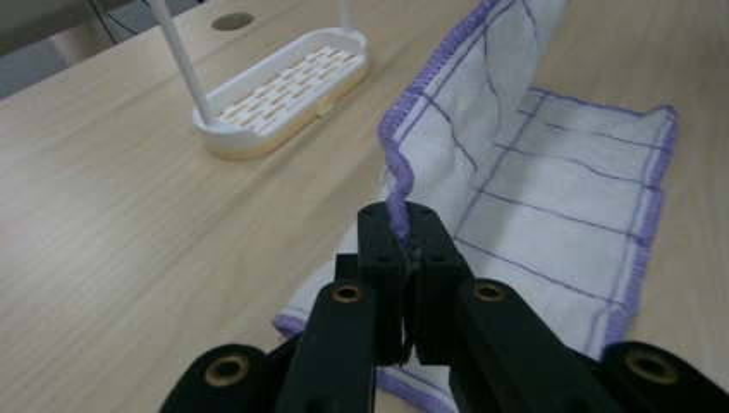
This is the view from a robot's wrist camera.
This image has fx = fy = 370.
[INFO] the surface at (272, 190) range from camera: 0.245 m
[INFO] the surface at (55, 267) camera depth: 0.217 m
[INFO] depth at the surface at (40, 71): 1.748 m
[INFO] the surface at (73, 381) camera distance: 0.173 m
[INFO] nearer the camera, the surface at (231, 105) or the surface at (126, 291): The surface at (126, 291)
[INFO] the surface at (79, 271) observed depth: 0.214 m
